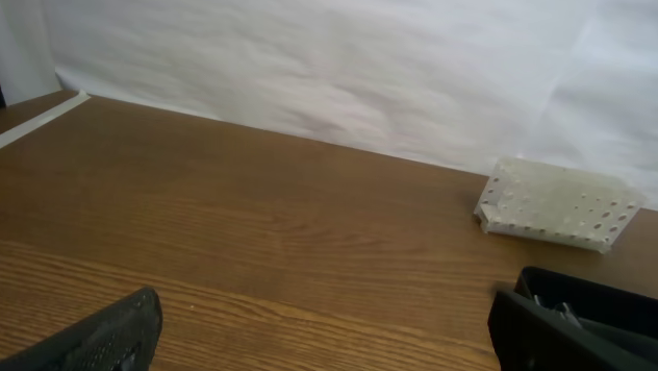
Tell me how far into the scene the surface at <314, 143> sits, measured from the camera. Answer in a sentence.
I'd say 630 mm.
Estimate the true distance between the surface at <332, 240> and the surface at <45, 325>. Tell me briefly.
Roughly 268 mm in a straight line.
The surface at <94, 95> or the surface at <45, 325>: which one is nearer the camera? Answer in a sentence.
It looks like the surface at <45, 325> is nearer.
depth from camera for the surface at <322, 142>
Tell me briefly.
Maybe 641 mm.
